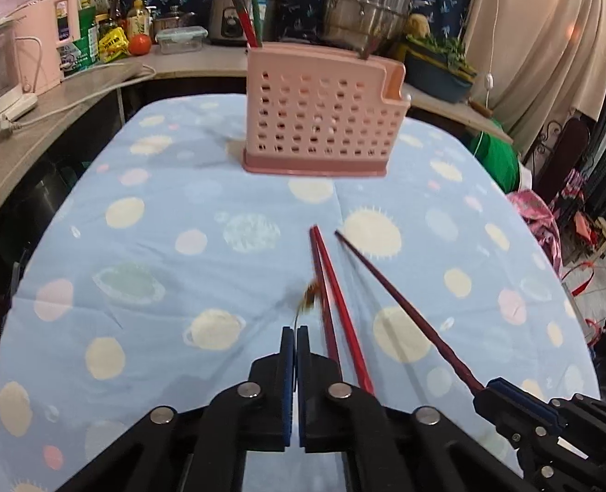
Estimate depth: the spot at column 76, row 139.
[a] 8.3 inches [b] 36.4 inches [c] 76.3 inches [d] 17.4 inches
d

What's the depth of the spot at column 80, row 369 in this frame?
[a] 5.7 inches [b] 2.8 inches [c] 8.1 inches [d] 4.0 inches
a

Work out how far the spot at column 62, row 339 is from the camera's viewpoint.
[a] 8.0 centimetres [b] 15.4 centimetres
b

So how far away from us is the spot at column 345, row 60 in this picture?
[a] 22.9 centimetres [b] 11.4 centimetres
a

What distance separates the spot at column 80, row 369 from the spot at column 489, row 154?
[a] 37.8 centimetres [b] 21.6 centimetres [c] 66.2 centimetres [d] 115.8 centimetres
d

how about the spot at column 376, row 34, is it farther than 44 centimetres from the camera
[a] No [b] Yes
b

